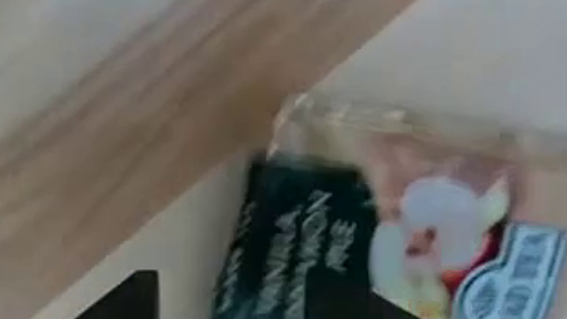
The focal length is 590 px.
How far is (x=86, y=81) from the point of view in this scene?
11.0cm

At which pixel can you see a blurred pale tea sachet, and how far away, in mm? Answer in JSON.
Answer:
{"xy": [425, 256], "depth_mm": 123}

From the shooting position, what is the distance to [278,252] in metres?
0.12

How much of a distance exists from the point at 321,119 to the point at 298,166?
1.0 centimetres

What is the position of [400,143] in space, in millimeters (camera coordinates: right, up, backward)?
(21, 3, -118)

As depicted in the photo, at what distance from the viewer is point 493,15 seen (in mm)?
115

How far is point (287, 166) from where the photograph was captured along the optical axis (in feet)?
0.38

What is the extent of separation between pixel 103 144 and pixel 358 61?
51 millimetres

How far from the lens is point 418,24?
114 millimetres

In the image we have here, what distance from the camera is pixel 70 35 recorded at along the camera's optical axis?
0.353 feet

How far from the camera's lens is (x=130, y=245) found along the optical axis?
0.12m

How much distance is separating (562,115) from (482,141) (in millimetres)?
15

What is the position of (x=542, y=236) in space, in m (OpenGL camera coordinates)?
(0.050, -0.015, -0.125)

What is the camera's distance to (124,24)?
108 mm

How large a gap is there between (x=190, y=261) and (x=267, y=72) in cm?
4.1
